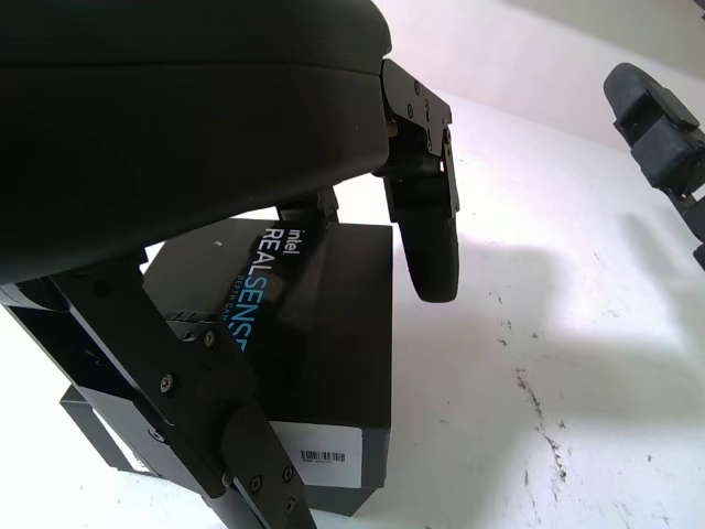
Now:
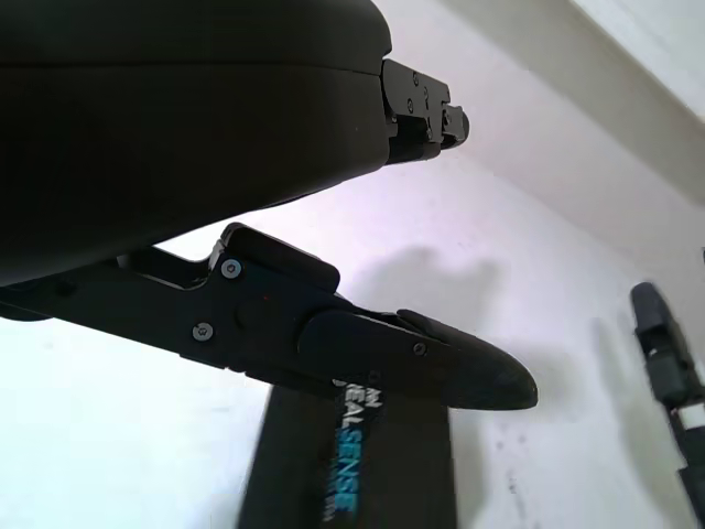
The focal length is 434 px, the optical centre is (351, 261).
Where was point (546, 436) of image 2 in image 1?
[570, 327]
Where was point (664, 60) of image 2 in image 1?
out of view
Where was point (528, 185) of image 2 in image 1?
[515, 84]
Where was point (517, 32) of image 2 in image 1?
out of view
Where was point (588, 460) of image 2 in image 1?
[633, 349]
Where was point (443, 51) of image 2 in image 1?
out of view
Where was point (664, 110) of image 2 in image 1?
out of view
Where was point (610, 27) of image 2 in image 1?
out of view
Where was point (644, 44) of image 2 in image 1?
out of view
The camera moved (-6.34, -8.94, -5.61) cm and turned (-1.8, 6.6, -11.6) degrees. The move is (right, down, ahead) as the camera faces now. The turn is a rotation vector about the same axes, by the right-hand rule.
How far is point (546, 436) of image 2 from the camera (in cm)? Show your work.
Match in image 1: (570, 327)
Lens distortion: small
Without the rotation = (570, 327) rotated by (1.8, -6.6, 11.6) degrees = (495, 346)
Disparity in y = 346 - 436 = -90 px
Pixels from centre = 346 - 261 = 85 px
Depth = (focal length · move down - pixels from centre · move ahead) / disparity = (434 · (-8.94) - 85 · (-5.61)) / (-90) = (-3879.96 - (-476.85)) / (-90) = -3403.11 / (-90) = 37.8 cm
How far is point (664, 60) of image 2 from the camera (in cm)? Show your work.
Match in image 1: out of view, so can't triangulate
Depth ≈ 46.3 cm
